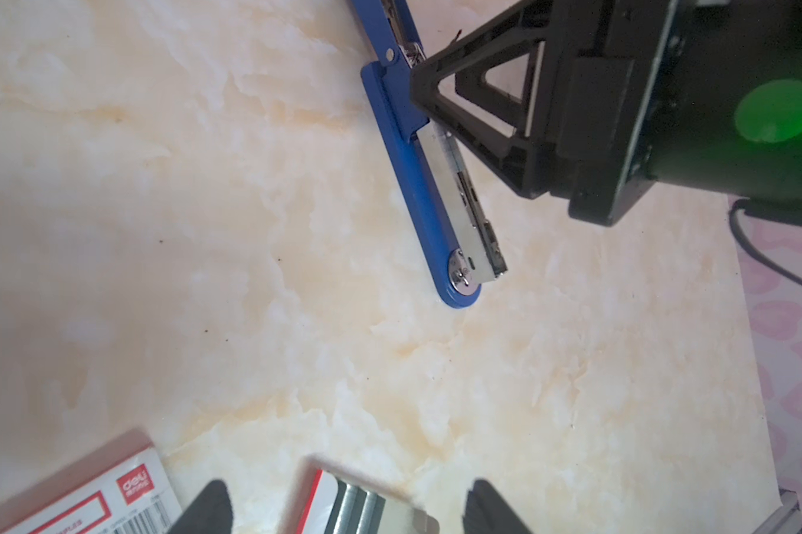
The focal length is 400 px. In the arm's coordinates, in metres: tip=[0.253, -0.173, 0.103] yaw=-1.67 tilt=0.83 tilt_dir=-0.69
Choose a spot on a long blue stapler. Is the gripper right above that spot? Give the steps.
Long blue stapler: pixel (452, 226)
Where the gripper would land: (227, 438)
Offset right in the picture ≈ 0.119 m
Offset up in the picture ≈ 0.103 m
Picture right, in the arm's axes = (cos(yaw), sin(yaw)) = (cos(-1.67), sin(-1.67)) = (-0.099, -0.995)
Picture up, in the arm's axes = (-sin(yaw), cos(yaw)) = (0.995, -0.099)
Move = offset right × picture right + offset up × picture up = 0.119 × (-0.099, -0.995) + 0.103 × (0.995, -0.099) = (0.091, -0.129) m
New position = tip + move = (0.253, -0.173) + (0.091, -0.129) = (0.344, -0.302) m
Length of the move = √(0.091² + (-0.129)²) = 0.158 m
Lined up (within 0.02 m)? 0.158 ≥ 0.02, so no
